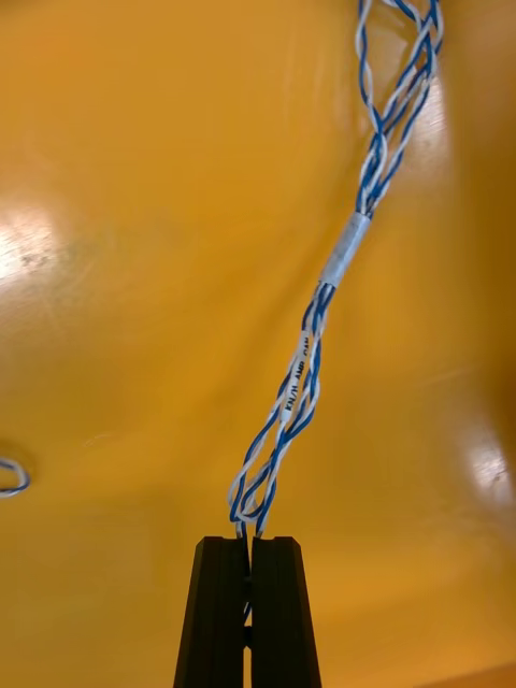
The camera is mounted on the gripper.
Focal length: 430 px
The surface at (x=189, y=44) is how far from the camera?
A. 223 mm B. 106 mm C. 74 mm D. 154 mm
B

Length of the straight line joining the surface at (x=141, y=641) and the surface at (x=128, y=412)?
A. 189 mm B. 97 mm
B

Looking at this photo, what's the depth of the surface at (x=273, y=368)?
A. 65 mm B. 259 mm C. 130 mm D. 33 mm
C

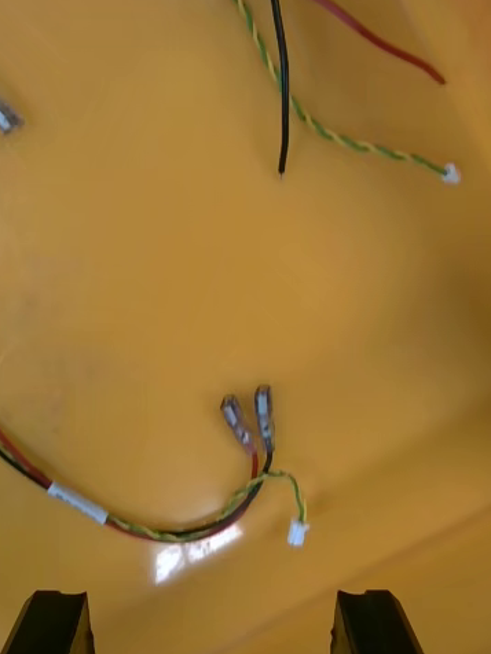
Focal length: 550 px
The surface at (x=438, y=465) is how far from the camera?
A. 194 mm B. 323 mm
A

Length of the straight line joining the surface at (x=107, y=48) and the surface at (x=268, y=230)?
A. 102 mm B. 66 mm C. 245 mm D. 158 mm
B

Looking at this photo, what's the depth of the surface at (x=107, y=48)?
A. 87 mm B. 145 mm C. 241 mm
B

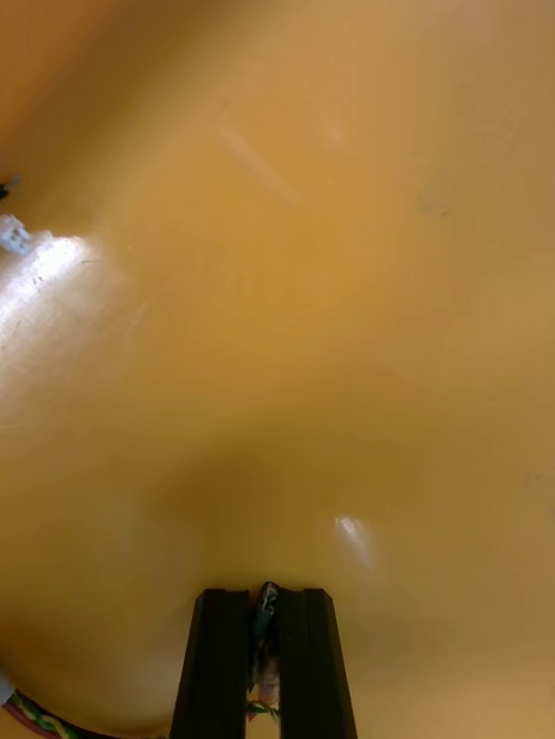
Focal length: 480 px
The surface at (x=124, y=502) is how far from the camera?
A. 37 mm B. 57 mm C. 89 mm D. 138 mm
C

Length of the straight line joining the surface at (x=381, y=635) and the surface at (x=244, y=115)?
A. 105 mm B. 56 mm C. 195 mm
A

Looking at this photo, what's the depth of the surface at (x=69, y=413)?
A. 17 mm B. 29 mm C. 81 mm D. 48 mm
C

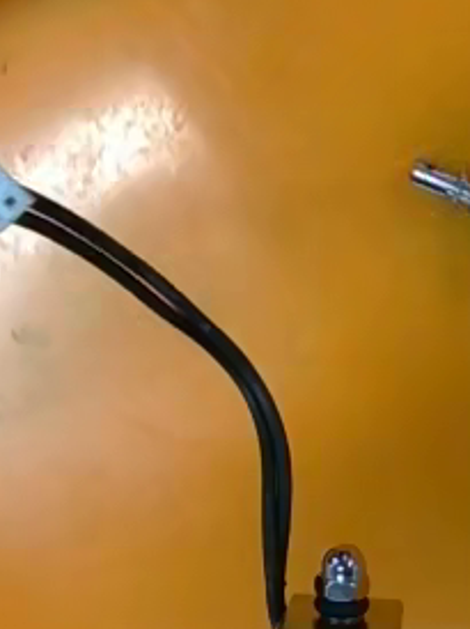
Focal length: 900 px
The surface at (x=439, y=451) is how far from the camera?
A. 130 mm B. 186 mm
B

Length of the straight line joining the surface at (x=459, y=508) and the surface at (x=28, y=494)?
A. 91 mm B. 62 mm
A

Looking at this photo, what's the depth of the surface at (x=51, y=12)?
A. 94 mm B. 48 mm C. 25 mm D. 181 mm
D

